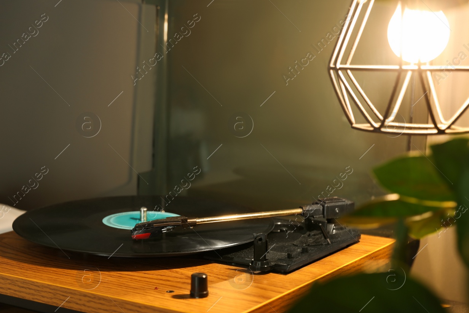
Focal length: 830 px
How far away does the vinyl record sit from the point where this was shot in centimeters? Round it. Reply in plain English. I'd estimate 105 cm.
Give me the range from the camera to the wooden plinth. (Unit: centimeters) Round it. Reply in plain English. 87 cm from the camera.
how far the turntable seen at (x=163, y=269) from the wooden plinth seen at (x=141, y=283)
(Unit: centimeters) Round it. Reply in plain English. My estimate is 6 cm.
